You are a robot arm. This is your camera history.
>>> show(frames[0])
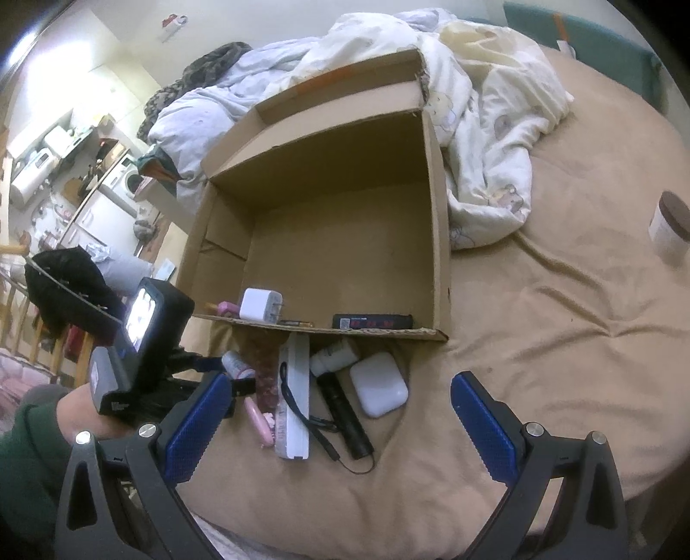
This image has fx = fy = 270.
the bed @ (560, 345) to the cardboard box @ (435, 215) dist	6.3 inches.
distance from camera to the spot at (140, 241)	82.2 inches.
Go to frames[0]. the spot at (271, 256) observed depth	13.6 inches.
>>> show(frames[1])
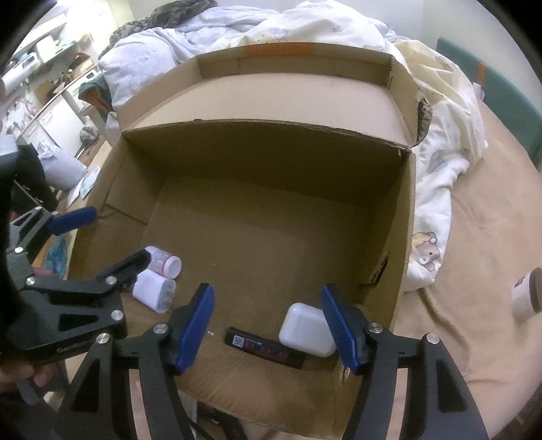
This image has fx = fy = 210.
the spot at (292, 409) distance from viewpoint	4.0 inches.
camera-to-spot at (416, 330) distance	6.4 inches.
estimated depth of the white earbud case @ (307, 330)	6.5 inches.
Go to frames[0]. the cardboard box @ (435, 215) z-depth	5.9 inches.
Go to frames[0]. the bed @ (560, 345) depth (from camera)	6.6 inches.
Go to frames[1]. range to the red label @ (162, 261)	8.1 inches.
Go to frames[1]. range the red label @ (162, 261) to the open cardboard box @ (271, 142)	6.5 inches.
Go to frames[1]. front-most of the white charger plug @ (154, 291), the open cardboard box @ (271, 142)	The open cardboard box.
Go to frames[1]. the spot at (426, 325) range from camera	6.4 inches.
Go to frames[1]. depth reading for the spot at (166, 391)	1.7 inches.
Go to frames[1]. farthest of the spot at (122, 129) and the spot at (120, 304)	The spot at (122, 129).
